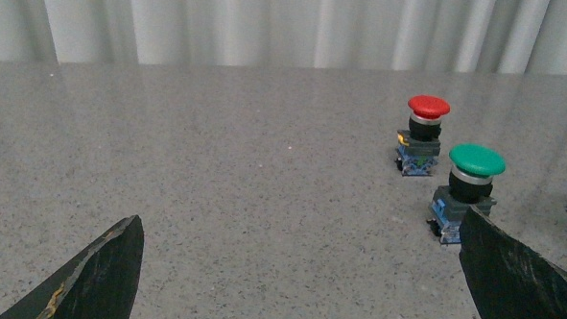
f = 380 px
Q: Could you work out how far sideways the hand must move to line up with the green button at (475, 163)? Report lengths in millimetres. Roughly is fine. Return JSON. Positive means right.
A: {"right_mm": 147}
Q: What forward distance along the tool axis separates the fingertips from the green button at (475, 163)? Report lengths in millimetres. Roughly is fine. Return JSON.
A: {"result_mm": 153}
